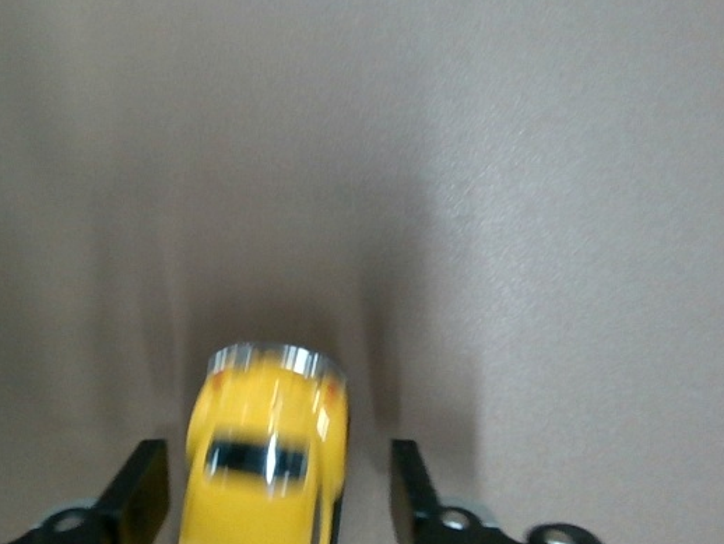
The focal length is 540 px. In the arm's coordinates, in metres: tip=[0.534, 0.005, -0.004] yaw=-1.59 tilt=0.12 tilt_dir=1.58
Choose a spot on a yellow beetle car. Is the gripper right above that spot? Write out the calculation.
Yellow beetle car: pixel (267, 467)
Spot straight below the gripper: (277, 462)
Gap right in the picture ≈ 0.005 m
Gap up in the picture ≈ 0.016 m
Picture right, in the arm's axes = (cos(yaw), sin(yaw)) = (cos(-1.59), sin(-1.59)) = (-0.019, -1.000)
Picture up, in the arm's axes = (-sin(yaw), cos(yaw)) = (1.000, -0.019)
Move = gap right * picture right + gap up * picture up = 0.005 * (-0.019, -1.000) + 0.016 * (1.000, -0.019) = (0.016, -0.005) m
Target = tip + move = (0.534, 0.005) + (0.016, -0.005) = (0.550, 0.000) m
Length of the move = sqrt(0.016^2 + (-0.005)^2) = 0.017 m
Lined up (within 0.02 m)? 0.017 < 0.02, so yes
